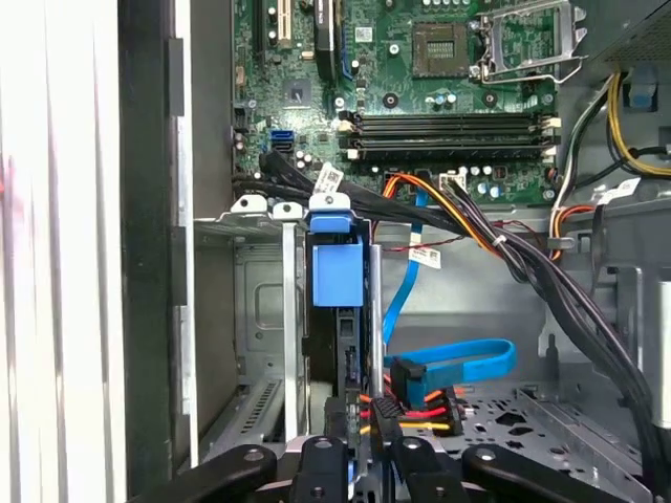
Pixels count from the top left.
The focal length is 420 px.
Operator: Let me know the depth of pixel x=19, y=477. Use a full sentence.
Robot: From the lens, pixel x=19, y=477 is about 34.6 cm away.
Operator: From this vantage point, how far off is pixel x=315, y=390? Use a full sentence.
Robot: The distance from the camera to pixel x=315, y=390 is 18.3 cm.
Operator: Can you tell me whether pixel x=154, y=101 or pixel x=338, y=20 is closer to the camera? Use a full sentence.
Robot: Comparing pixel x=154, y=101 with pixel x=338, y=20, the nearer to the camera is pixel x=154, y=101.
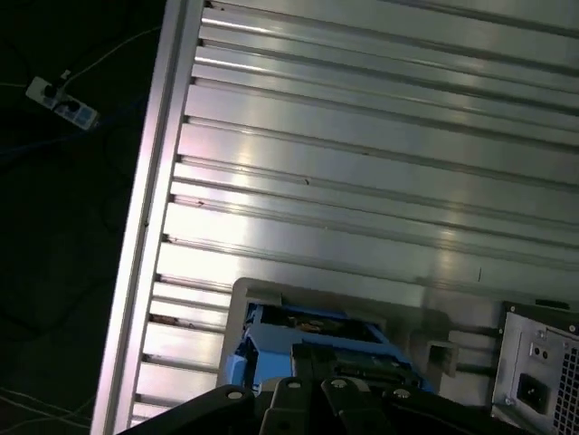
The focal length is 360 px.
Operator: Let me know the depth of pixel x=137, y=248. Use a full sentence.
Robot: From the lens, pixel x=137, y=248 is about 35.1 cm away.
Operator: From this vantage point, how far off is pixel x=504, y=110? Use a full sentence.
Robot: The distance from the camera to pixel x=504, y=110 is 36.2 cm.
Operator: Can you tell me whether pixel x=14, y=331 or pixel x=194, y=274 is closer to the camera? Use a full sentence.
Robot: Comparing pixel x=14, y=331 with pixel x=194, y=274, the nearer to the camera is pixel x=194, y=274.
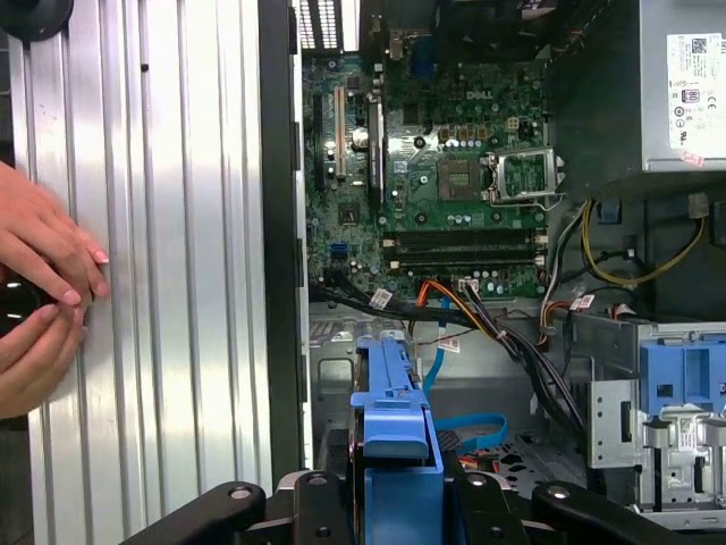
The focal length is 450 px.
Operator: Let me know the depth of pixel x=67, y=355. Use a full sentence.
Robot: From the lens, pixel x=67, y=355 is about 43.2 cm away.
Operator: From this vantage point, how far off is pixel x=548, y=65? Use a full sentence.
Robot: The distance from the camera to pixel x=548, y=65 is 44.8 cm.
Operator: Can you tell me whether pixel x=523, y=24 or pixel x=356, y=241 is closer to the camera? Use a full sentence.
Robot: Comparing pixel x=523, y=24 with pixel x=356, y=241, the nearer to the camera is pixel x=523, y=24.
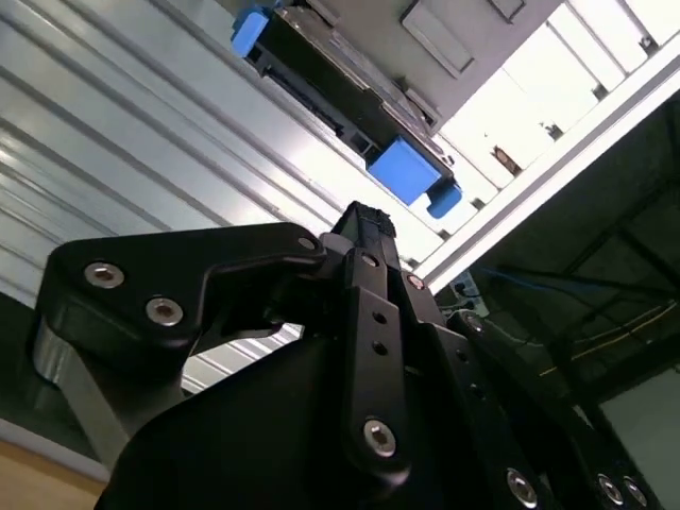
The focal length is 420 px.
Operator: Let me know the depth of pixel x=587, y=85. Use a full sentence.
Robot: From the lens, pixel x=587, y=85 is about 31.0 cm away.
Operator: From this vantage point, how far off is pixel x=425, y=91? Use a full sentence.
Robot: The distance from the camera to pixel x=425, y=91 is 30.5 cm.
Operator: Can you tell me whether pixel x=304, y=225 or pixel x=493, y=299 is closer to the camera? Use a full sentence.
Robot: Comparing pixel x=304, y=225 with pixel x=493, y=299, the nearer to the camera is pixel x=304, y=225.
